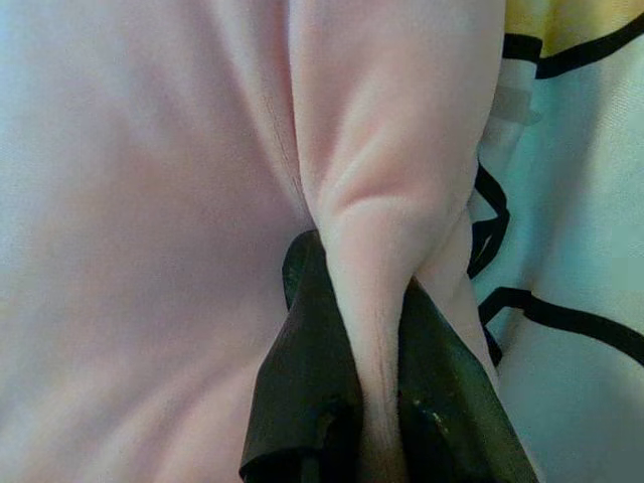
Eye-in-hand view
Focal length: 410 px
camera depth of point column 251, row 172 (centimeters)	9.2
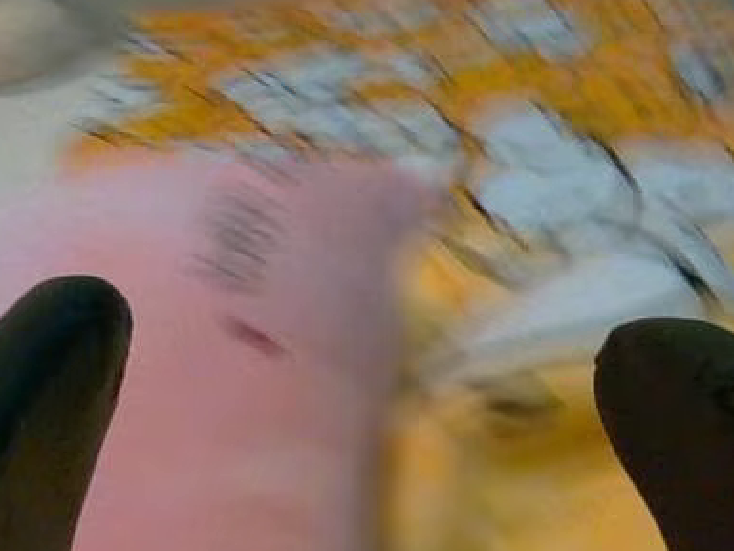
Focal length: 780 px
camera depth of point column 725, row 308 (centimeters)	26.3
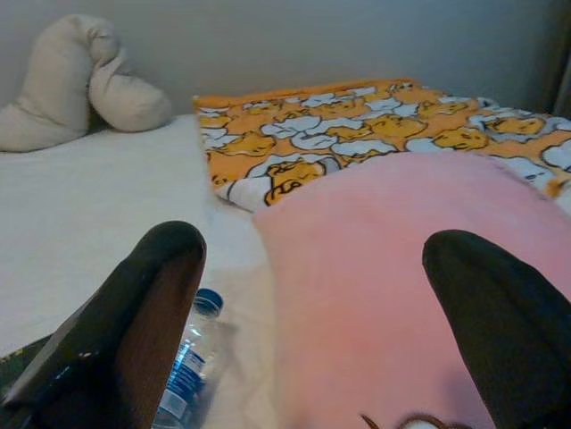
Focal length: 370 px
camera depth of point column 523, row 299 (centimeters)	6.8
